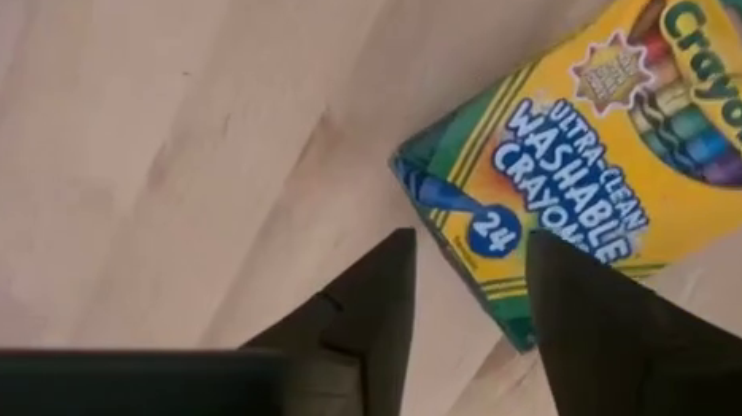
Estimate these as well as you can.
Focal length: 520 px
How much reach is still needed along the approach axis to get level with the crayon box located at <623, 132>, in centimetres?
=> 4.0 centimetres
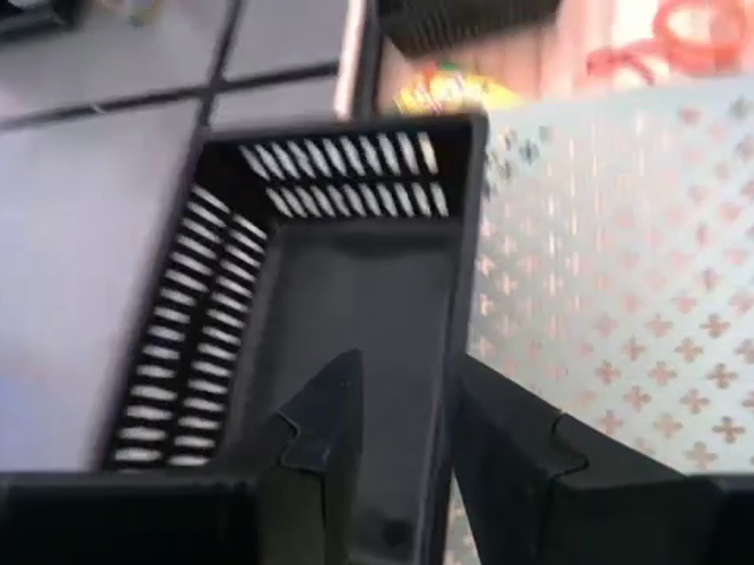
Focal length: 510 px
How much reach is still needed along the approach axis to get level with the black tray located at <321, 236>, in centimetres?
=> 12.1 centimetres
